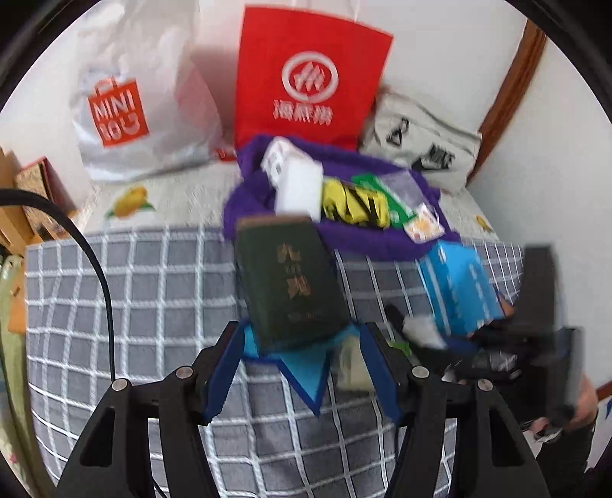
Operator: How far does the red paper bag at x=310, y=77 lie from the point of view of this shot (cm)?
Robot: 27.2 cm.
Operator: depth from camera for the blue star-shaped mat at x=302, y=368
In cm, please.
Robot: Roughly 21.2 cm.
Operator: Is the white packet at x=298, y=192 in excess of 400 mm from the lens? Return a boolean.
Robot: False
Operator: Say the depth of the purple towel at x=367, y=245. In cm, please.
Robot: Roughly 28.4 cm from the viewpoint.
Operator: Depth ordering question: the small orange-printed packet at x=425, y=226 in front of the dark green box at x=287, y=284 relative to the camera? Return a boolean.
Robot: False
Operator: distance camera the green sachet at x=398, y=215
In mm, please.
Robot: The camera is 348 mm from the green sachet at x=398, y=215.
